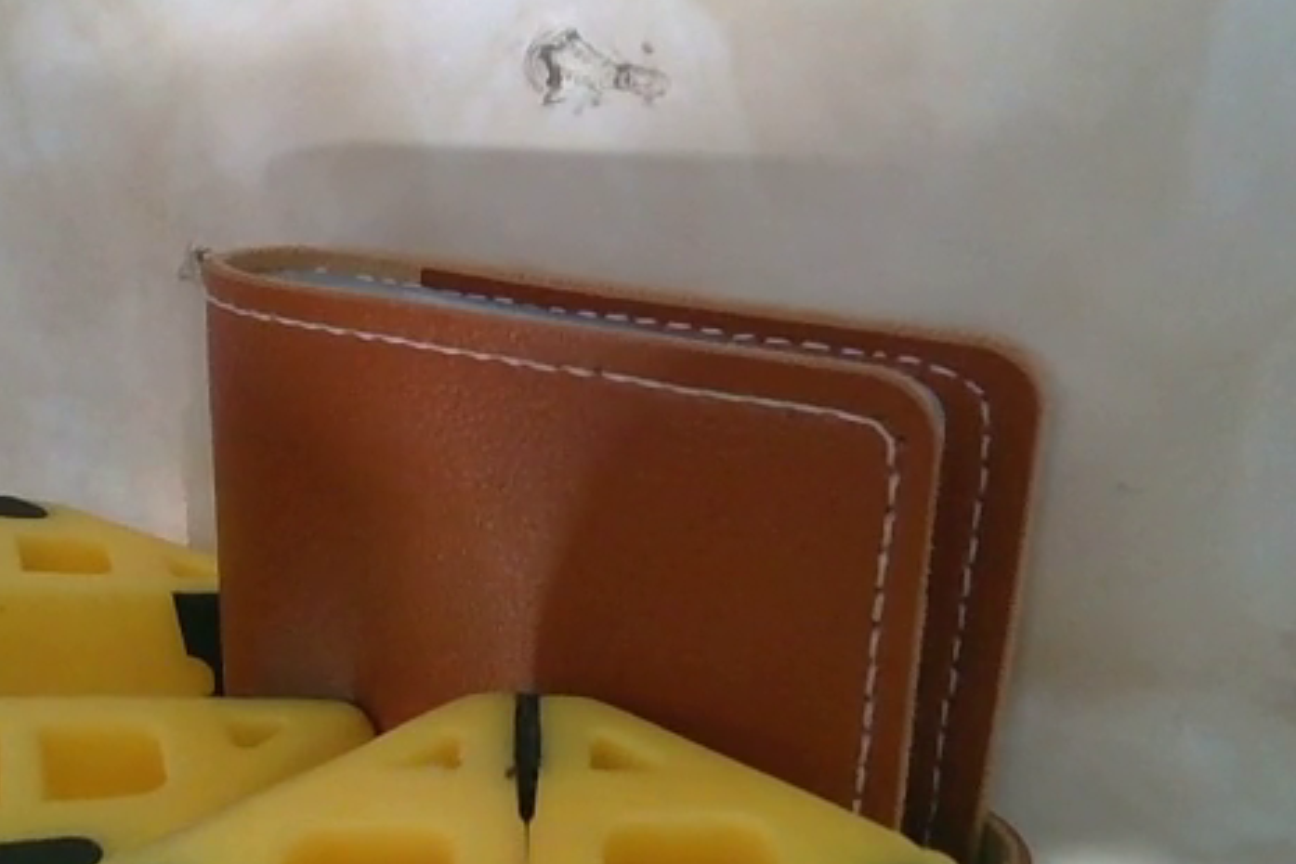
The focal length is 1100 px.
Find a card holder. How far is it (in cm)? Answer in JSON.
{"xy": [734, 525], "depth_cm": 8.2}
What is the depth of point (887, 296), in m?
0.090
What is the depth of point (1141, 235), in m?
0.080
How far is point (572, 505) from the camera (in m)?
0.088
